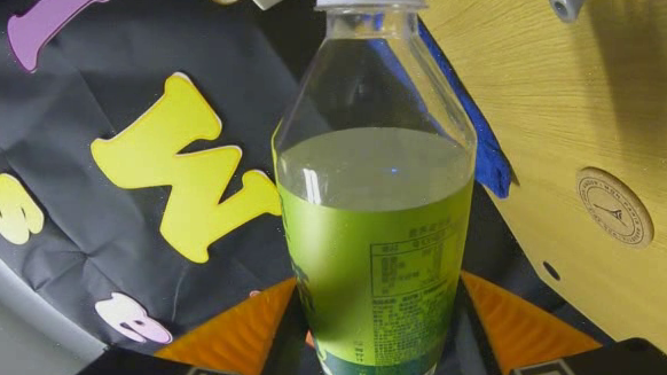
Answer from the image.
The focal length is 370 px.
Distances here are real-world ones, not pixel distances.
From the spot at pixel 243,106 to the spot at pixel 406,187 it is 0.552m.
The photo places the spot at pixel 243,106 at a depth of 0.590m.
Seen from the camera, the spot at pixel 381,141 lies at a depth of 0.089m.
The camera is separated from the spot at pixel 406,187 by 0.088m.
In this image, the spot at pixel 123,313 is behind the spot at pixel 405,353 by roughly 0.728m.
In this photo, of the spot at pixel 166,8 and the spot at pixel 417,100, the more distant one is the spot at pixel 166,8.
Measured point to point, the spot at pixel 417,100 and the spot at pixel 405,353 are 0.099m apart.
The straight-line distance between the spot at pixel 123,313 and the spot at pixel 166,8 is 0.871m.
